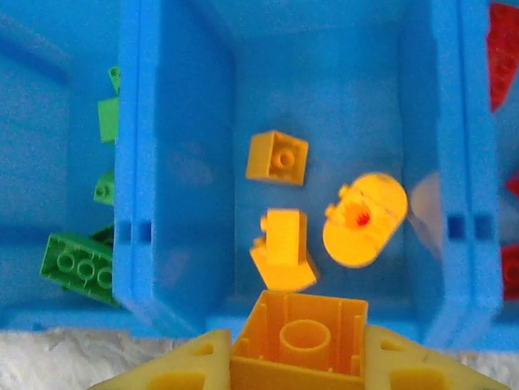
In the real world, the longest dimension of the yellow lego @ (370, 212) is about 63 millimeters.
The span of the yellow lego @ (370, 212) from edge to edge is 38 millimeters.
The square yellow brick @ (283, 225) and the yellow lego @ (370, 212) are 58 millimeters apart.
